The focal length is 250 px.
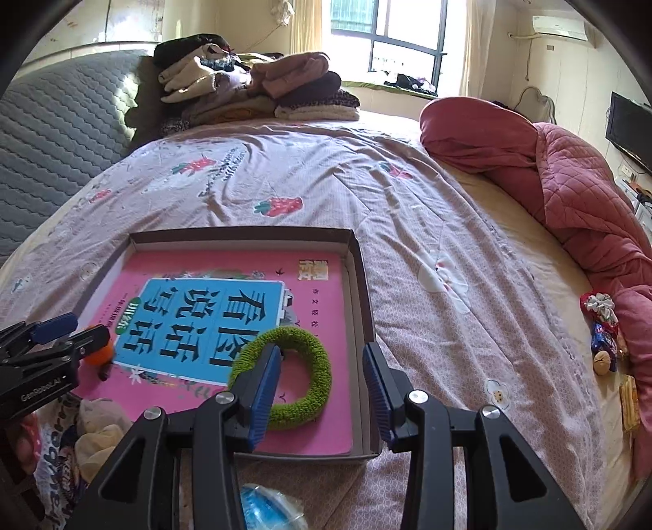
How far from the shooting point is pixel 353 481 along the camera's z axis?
0.413 feet

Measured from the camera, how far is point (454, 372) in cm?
18.1

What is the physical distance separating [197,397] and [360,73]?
321.0 centimetres

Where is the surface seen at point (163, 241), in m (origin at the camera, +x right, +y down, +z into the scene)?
(-0.208, -0.057, 0.273)

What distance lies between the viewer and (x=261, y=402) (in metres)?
0.080

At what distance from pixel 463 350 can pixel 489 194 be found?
494mm

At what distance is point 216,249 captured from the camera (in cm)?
28.1

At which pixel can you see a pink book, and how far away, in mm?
[322,326], 211 mm

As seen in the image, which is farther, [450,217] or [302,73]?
[302,73]

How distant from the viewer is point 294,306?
22.7 centimetres

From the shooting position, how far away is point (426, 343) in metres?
0.203

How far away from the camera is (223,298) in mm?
230

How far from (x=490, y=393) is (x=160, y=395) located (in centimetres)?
26.7

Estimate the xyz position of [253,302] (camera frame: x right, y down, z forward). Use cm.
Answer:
(-6.6, 1.6, 22.8)

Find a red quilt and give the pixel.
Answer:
[569,184]

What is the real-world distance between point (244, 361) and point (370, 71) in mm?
3220

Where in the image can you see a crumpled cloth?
(98, 427)

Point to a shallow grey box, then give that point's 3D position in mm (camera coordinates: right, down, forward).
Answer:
[360, 261], at (35, -22, 236)

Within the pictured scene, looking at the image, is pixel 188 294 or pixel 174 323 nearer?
pixel 174 323

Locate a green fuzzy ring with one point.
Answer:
[302,377]

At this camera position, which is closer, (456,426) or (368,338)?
(456,426)

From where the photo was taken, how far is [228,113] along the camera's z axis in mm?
908
